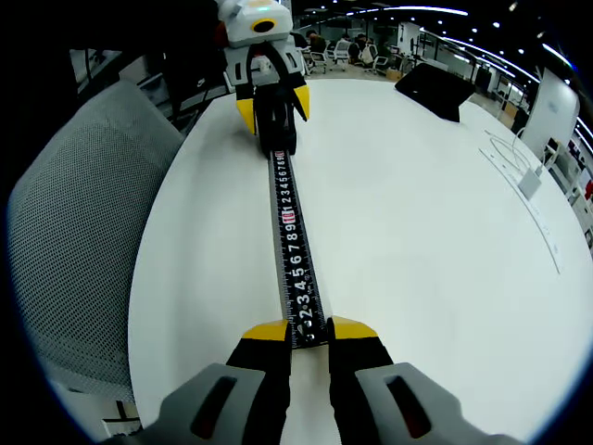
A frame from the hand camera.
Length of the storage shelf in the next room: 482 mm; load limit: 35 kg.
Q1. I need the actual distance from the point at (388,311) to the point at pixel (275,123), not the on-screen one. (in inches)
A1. 8.4

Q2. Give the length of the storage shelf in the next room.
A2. 482 mm

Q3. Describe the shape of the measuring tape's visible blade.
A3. It is a long, straight, narrow strip.

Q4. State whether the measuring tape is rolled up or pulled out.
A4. Pulled out

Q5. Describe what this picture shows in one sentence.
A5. A gripper with yellow-tipped fingers holds the end of a black measuring tape stretched across a white table, with another yellow-tipped gripper at the far end and an office in the background.

